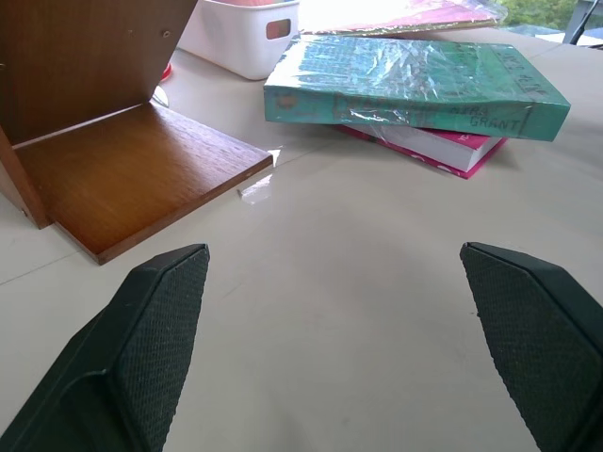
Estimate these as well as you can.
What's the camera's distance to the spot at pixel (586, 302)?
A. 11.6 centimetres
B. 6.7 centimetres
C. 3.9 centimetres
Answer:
B
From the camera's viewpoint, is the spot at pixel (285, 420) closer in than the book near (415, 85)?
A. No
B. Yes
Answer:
B
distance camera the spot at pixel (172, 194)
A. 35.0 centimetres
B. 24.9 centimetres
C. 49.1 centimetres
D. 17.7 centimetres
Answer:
B
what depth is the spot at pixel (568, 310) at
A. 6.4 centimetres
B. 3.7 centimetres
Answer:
A
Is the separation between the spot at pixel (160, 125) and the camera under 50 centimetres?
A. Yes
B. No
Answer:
A
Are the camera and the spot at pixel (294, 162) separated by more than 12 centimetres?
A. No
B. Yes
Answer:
B
